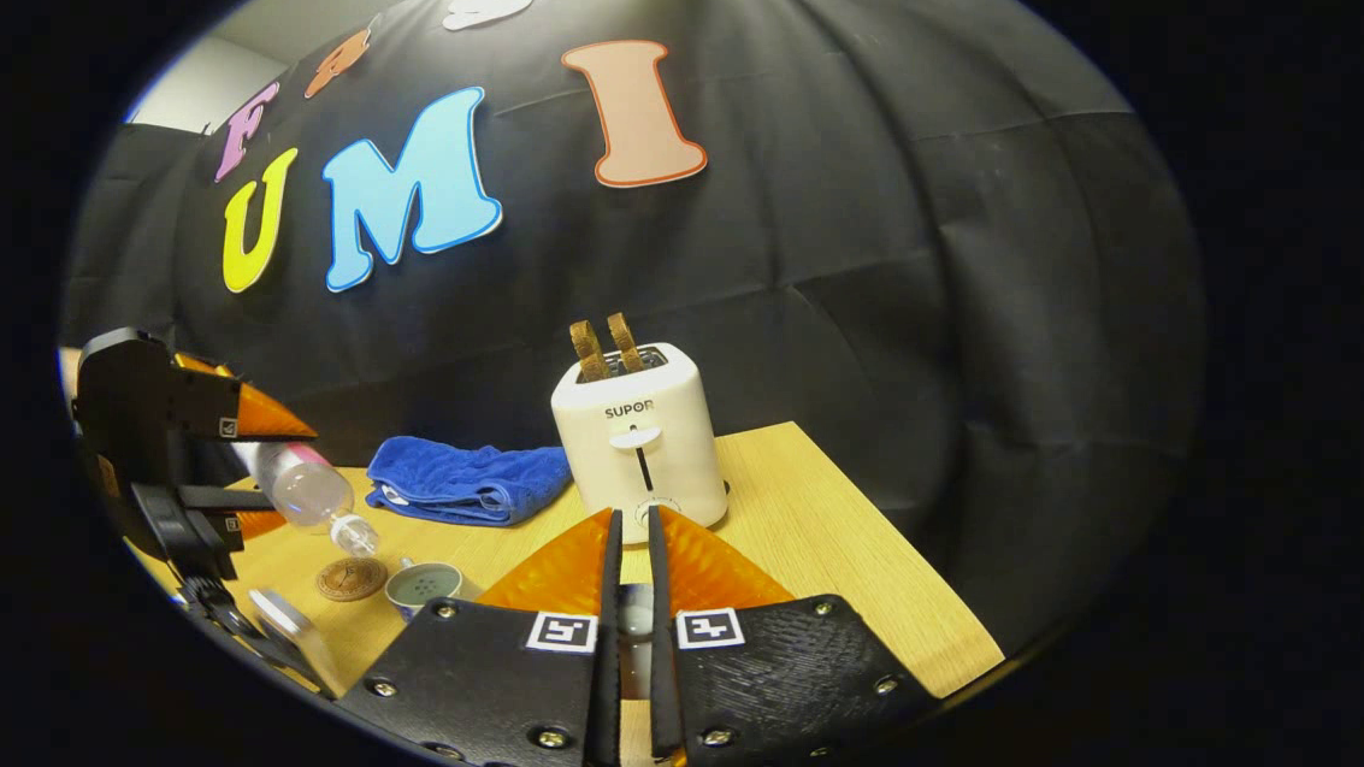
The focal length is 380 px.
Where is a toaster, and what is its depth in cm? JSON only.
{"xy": [631, 416], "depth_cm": 26.8}
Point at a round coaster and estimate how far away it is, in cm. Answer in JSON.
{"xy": [353, 578], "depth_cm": 22.1}
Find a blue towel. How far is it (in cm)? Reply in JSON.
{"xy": [486, 488], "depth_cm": 37.4}
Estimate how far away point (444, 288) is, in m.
0.498
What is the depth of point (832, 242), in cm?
45.4
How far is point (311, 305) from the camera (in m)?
0.502
